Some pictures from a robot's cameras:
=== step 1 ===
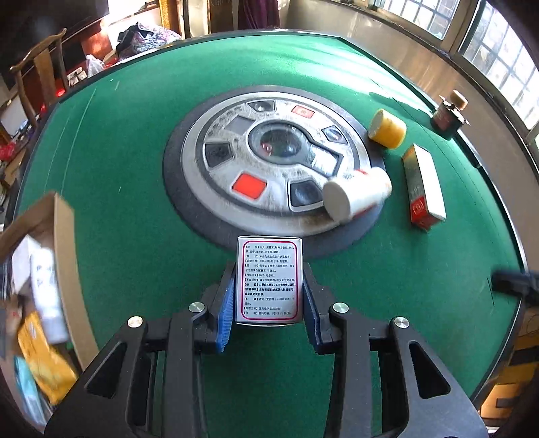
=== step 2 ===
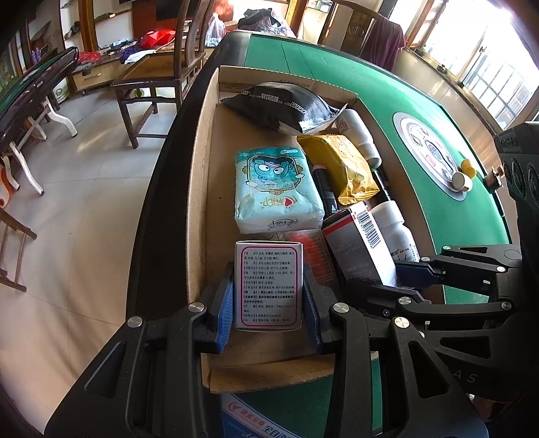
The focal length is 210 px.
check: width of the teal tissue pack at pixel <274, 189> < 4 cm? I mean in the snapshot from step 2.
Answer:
no
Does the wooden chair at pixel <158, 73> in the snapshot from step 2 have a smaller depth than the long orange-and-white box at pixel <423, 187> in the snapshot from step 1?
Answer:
no
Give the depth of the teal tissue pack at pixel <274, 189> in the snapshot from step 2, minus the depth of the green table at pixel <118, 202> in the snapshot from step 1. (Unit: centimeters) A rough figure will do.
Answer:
-2
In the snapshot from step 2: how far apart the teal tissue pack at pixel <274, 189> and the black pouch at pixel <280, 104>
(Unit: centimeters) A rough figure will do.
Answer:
9
